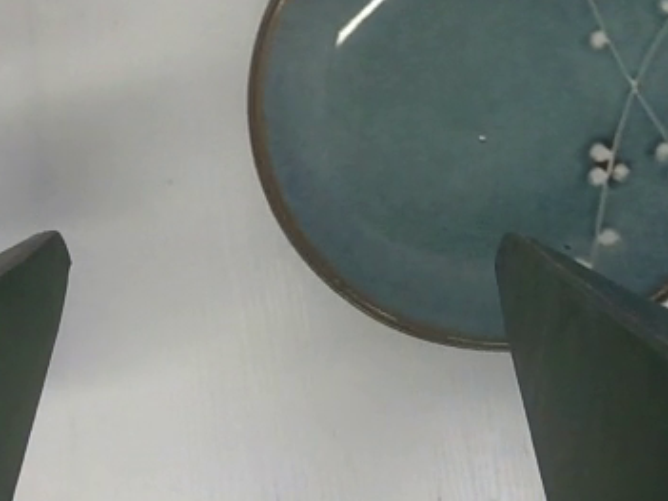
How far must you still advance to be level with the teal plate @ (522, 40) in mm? 172
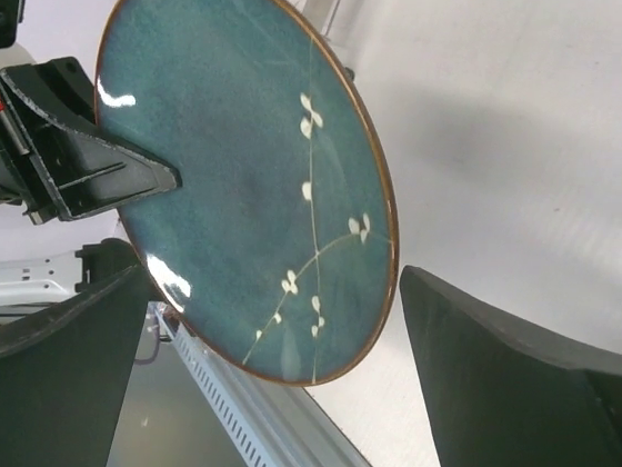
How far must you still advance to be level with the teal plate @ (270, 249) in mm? 51
